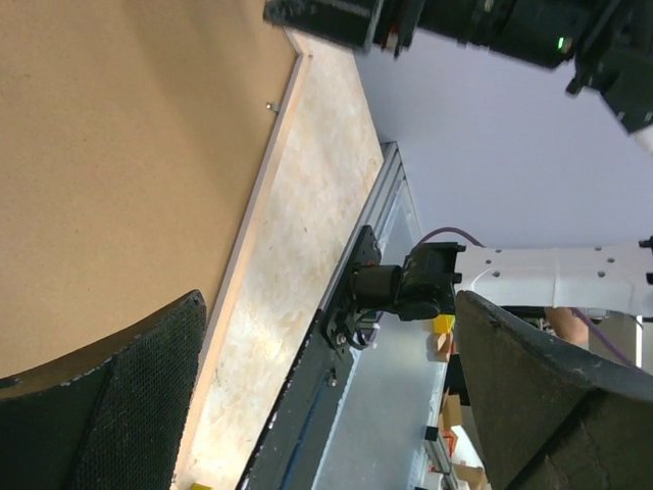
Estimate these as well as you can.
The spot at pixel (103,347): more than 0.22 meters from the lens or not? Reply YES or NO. NO
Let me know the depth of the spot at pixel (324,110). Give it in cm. ~56.0 centimeters
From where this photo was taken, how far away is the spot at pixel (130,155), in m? ~0.298 meters
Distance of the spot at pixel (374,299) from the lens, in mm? ~571 millimeters
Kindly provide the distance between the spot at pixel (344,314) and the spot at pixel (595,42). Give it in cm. ~39.2 centimeters
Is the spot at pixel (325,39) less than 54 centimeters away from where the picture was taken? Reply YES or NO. YES
